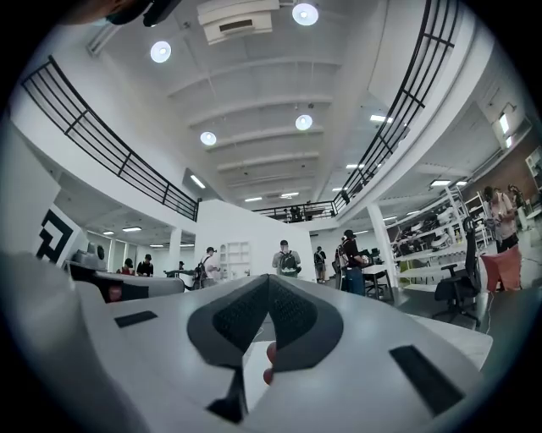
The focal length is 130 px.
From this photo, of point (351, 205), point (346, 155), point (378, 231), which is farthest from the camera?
point (346, 155)

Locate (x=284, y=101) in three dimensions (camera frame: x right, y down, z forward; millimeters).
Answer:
(441, -3912, 3629)

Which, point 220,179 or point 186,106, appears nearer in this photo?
point 186,106

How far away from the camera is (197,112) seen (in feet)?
11.811

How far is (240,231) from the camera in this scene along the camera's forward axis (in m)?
4.069

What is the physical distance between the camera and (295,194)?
359.16 inches

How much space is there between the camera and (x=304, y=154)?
20.248ft

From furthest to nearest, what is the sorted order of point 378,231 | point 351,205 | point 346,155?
point 346,155, point 351,205, point 378,231

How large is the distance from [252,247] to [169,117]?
5211 mm

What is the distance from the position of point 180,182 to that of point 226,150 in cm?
269.5

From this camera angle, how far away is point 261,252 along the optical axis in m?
3.781

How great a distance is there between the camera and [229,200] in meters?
7.906

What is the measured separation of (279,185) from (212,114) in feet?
18.674

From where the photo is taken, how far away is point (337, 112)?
367.0 centimetres

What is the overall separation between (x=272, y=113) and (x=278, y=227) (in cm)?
438.2

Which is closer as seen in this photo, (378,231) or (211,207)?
(378,231)

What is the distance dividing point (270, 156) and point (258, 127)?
5.580 feet

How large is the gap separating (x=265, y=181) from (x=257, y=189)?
0.902 metres

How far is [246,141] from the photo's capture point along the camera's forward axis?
5344 millimetres

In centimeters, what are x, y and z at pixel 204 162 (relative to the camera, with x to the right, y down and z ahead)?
(-310.4, -236.8, 533.1)

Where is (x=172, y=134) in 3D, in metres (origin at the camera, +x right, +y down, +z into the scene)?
(-3.383, -2.698, 3.316)

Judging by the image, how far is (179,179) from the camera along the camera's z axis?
156.62 inches

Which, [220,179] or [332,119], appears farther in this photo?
[220,179]
